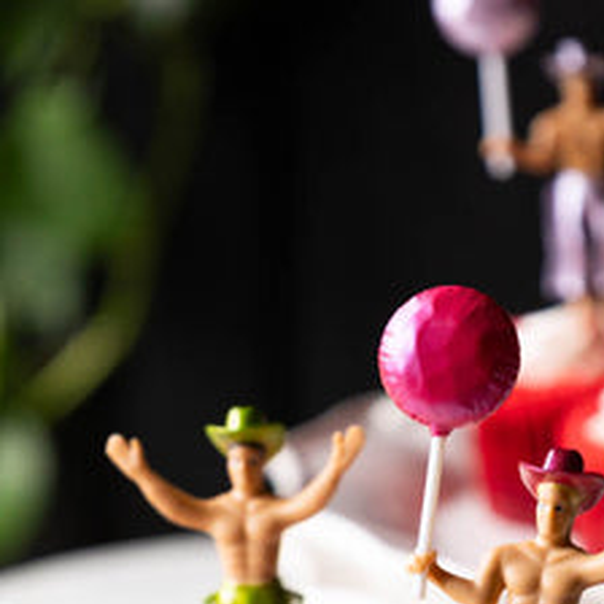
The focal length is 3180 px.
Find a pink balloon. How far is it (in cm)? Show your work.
Position in the image: (448, 357)
Endpoints: (408, 413), (489, 297)
Size in pixels = √((489 - 408)² + (413 - 297)²) = 141 px
True size ≈ 2.2 cm
Depth = focal length · true size / size in pixels = 3180 · 2.2 / 141 = 49.6 cm
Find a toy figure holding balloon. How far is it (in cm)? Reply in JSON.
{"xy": [532, 575], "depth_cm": 50.4}
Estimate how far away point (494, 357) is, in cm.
49.5
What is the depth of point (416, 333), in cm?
49.4
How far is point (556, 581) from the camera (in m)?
0.50
